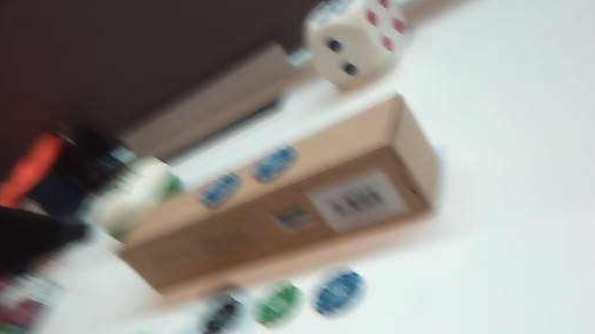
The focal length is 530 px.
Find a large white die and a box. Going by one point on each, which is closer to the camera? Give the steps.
Large white die: pixel (353, 33), depth ≈ 56.0 cm
Box: pixel (385, 136), depth ≈ 34.3 cm
Comparison: 34.3 < 56.0
Answer: box
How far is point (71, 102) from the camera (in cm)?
98.3
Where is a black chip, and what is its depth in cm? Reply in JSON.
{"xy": [221, 315], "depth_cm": 43.9}
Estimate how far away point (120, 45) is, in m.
0.864
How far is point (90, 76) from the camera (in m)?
0.925
